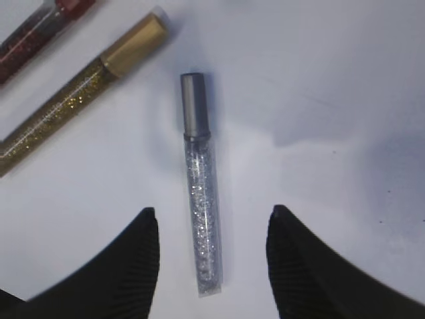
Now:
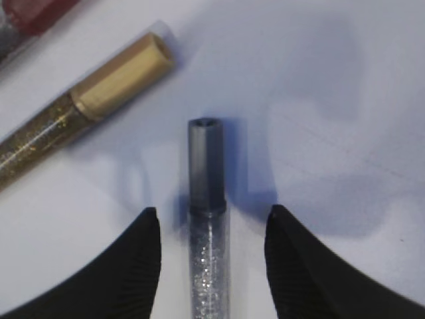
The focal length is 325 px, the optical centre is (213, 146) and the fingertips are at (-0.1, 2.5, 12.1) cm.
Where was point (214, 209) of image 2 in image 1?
[202, 135]
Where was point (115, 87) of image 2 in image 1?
[130, 50]
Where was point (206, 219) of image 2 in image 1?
[197, 143]
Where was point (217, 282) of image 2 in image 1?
[208, 191]
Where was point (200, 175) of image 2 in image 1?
[190, 111]
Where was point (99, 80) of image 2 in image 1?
[120, 46]
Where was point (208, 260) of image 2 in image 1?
[201, 175]
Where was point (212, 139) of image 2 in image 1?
[197, 83]
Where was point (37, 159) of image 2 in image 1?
[77, 108]
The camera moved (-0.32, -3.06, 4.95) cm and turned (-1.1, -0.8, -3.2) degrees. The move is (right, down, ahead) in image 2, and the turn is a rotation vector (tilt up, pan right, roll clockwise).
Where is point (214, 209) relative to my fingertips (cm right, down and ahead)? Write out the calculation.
Match in image 1: (202, 135)
Lens distortion: small
Without the rotation = (202, 135) rotated by (1.1, 0.8, 3.2) degrees = (207, 128)
Disparity in y = 128 − 209 = -81 px
Pixels from centre = 128 − 146 = -18 px
Depth = (focal length × move down − pixels from centre × move ahead) ÷ disparity = (325 × (-3.06) − (-18) × 4.95) ÷ (-81) = (-994.5 − (-89.1)) ÷ (-81) = -905.4 ÷ (-81) = 11.2 cm
Right of the camera = (x − centre x) × depth ÷ focal length = (214 − 213) × 11.2 ÷ 325 = 0.0 cm
Down from the camera = (y − centre y) × depth ÷ focal length = (209 − 146) × 11.2 ÷ 325 = 2.2 cm
From the fingertips = (right, down, depth) − fingertips = (0.0, 2.2, 11.2) − (-0.1, 2.5, 12.1) = (0.1, -0.3, -0.9) cm
Between the fingers? yes
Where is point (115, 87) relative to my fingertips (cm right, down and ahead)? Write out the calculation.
Match in image 1: (130, 50)
Lens distortion: small
Without the rotation = (130, 50) rotated by (1.1, 0.8, 3.2) degrees = (140, 39)
Disparity in y = 39 − 87 = -48 px
Pixels from centre = 39 − 146 = -107 px
Depth = (focal length × move down − pixels from centre × move ahead) ÷ disparity = (325 × (-3.06) − (-107) × 4.95) ÷ (-48) = (-994.5 − (-529.65)) ÷ (-48) = -464.85 ÷ (-48) = 9.7 cm
Right of the camera = (x − centre x) × depth ÷ focal length = (115 − 213) × 9.7 ÷ 325 = -2.9 cm
Down from the camera = (y − centre y) × depth ÷ focal length = (87 − 146) × 9.7 ÷ 325 = -1.8 cm
From the fingertips = (right, down, depth) − fingertips = (-2.9, -1.8, 9.7) − (-0.1, 2.5, 12.1) = (-2.8, -4.3, -2.4) cm
Between the fingers? no
